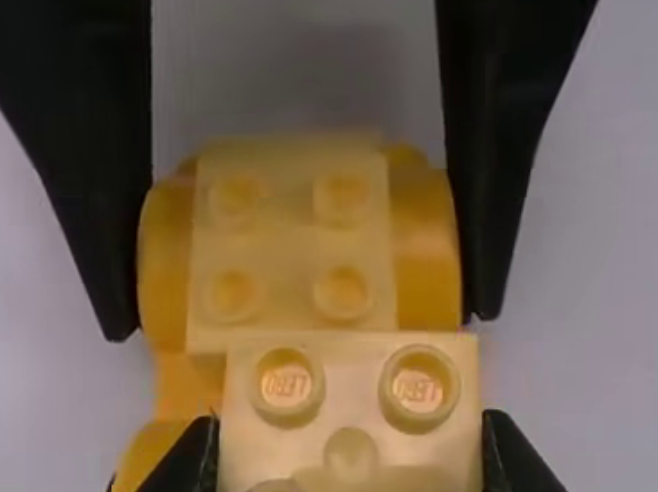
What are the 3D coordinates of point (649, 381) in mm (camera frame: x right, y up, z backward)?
(63, -27, -140)

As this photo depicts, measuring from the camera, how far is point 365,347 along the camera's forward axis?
93 mm

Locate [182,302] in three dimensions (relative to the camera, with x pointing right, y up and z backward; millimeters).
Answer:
(-25, -9, -120)

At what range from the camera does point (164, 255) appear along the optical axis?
119 millimetres

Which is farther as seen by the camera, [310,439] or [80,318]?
[80,318]

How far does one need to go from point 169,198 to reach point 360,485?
0.061m

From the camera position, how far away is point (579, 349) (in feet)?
0.469

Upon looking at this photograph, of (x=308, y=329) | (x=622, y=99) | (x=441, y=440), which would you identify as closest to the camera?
(x=441, y=440)

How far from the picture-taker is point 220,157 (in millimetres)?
121

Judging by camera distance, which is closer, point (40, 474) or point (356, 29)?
point (40, 474)

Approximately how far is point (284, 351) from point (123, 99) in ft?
0.188

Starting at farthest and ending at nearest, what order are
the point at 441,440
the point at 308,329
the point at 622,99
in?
the point at 622,99 → the point at 308,329 → the point at 441,440

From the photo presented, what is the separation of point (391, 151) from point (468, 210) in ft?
0.063

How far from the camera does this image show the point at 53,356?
0.482 feet

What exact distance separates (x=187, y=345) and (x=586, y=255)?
0.293 ft

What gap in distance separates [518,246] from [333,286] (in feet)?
0.192

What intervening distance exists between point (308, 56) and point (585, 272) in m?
0.085

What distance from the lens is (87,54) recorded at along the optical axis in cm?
10.4

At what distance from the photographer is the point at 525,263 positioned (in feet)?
0.496

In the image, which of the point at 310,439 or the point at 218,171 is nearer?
the point at 310,439

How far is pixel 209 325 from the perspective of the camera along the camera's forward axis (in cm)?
10.9

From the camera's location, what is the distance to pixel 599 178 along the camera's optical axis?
6.26 inches

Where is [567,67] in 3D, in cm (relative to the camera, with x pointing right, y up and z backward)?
(3.5, 2.6, -10.1)
